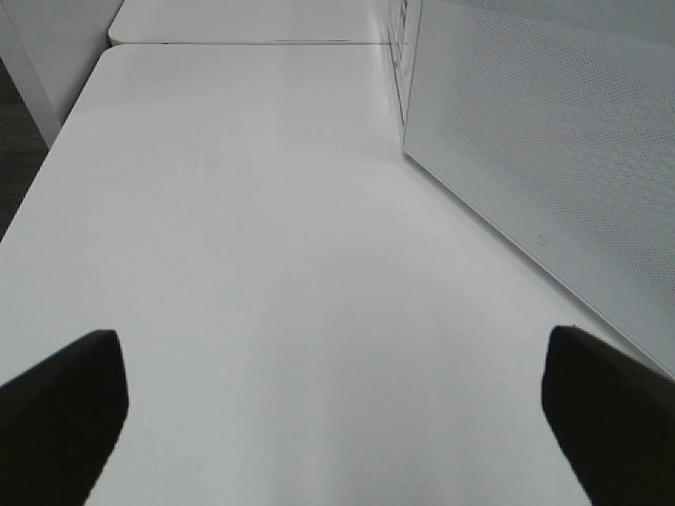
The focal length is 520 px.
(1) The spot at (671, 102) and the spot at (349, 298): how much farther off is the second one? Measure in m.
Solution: About 0.126 metres.
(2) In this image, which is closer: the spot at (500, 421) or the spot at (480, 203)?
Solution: the spot at (500, 421)
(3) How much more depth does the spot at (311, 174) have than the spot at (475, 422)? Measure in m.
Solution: It's 0.169 metres deeper.
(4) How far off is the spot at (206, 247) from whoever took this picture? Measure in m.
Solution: Maybe 0.448 metres.
